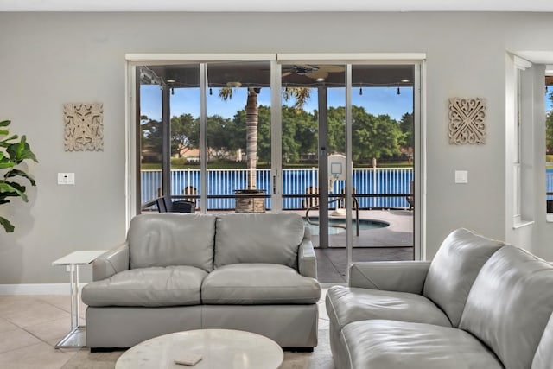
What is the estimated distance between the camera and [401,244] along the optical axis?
495 cm

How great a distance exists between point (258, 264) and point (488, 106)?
2.84 metres

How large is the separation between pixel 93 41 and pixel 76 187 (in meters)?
1.42

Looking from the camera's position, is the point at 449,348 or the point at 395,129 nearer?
the point at 449,348

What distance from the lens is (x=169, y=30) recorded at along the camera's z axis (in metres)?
4.67

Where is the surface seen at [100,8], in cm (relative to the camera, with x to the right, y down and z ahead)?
(-166, -167, 454)

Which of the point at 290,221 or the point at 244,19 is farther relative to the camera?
the point at 244,19

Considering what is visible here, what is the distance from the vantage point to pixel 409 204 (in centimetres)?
487

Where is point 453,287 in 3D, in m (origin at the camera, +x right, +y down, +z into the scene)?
(0.92, 0.53, 2.49)

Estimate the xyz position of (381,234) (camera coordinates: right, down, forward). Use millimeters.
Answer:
(1094, 522, 5004)

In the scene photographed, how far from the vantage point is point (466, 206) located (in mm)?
4754

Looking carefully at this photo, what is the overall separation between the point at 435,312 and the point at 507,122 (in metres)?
3.00

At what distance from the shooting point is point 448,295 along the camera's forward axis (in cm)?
250

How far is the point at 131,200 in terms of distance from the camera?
477 cm

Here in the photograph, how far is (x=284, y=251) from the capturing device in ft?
12.0

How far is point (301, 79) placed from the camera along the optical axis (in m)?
4.78

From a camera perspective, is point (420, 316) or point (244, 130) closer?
point (420, 316)

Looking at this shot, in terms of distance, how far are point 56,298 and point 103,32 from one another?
8.44ft

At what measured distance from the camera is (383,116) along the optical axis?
189 inches

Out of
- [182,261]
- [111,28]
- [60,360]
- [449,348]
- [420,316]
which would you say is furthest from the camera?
[111,28]

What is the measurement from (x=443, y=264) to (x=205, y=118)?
284 centimetres

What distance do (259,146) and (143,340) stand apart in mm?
2293

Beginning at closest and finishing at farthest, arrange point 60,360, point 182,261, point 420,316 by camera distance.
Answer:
1. point 420,316
2. point 60,360
3. point 182,261
